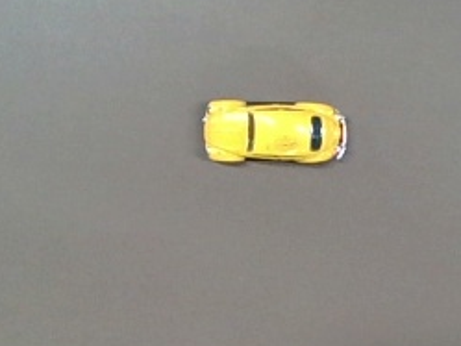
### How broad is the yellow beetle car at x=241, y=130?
4cm

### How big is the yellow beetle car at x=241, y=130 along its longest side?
11cm

